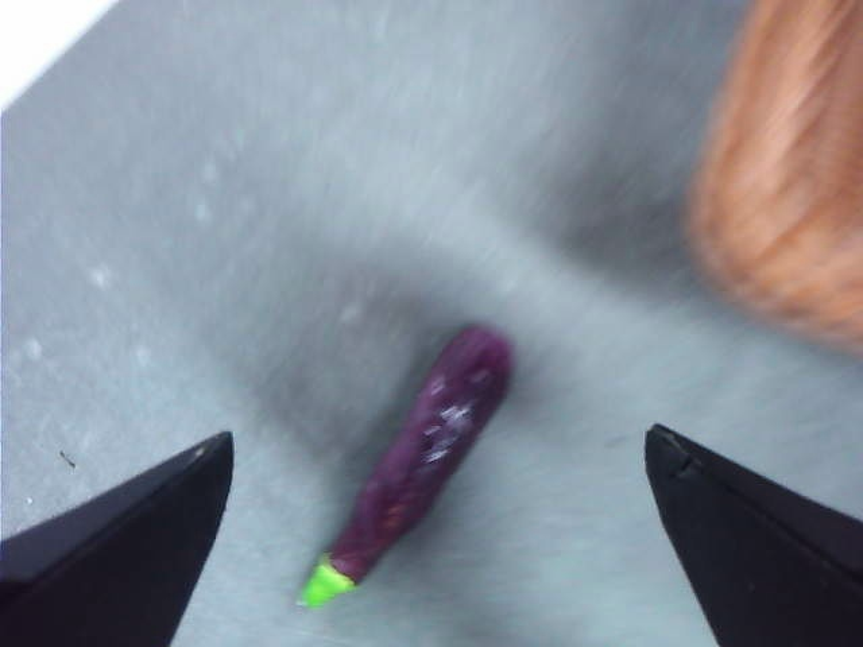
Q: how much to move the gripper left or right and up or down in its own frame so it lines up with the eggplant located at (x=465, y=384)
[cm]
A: right by 1.3 cm, down by 7.1 cm
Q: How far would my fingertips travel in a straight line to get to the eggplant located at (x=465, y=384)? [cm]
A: approx. 19.0 cm
